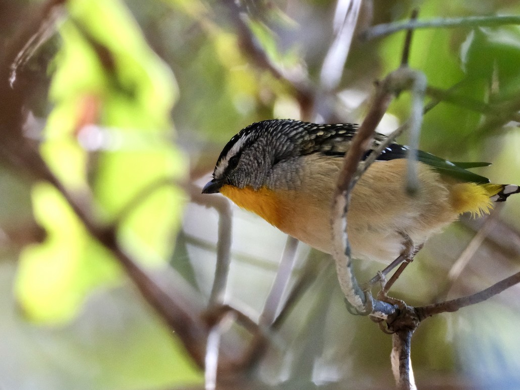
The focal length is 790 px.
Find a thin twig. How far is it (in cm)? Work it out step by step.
Position in the image: (222, 241)
Endpoints: (214, 195), (223, 302)
Span in the image = √((223 - 214)² + (302 - 195)²) = 107 px
True span ≈ 4.0 cm
Depth = focal length · true span / span in the image = 790 · 4.0 / 107 = 29.5 cm
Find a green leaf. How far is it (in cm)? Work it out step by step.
Position in the image: (60, 262)
Endpoints: (57, 322), (58, 192)
Span in the image = √((58 - 57)² + (322 - 192)²) = 130 px
True span ≈ 5.0 cm
Depth = focal length · true span / span in the image = 790 · 5.0 / 130 = 30.4 cm
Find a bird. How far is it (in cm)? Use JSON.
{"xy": [376, 199], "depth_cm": 22.3}
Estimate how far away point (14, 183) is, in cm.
30.9
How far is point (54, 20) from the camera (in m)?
0.284
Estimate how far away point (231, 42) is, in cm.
32.2
